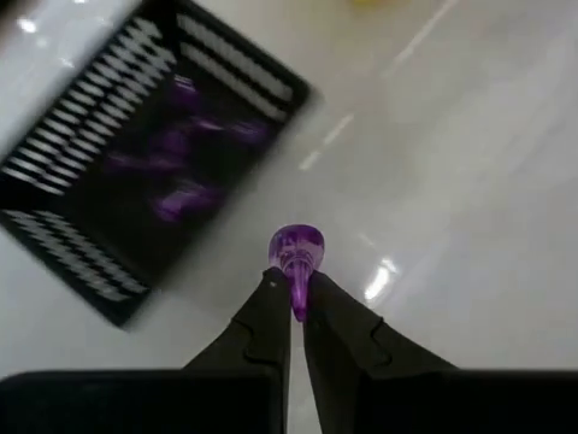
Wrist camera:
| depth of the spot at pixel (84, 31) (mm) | 262 |
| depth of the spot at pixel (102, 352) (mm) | 232 |
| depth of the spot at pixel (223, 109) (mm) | 251 |
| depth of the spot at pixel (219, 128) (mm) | 250 |
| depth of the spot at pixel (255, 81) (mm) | 225 |
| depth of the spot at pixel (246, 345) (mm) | 65 |
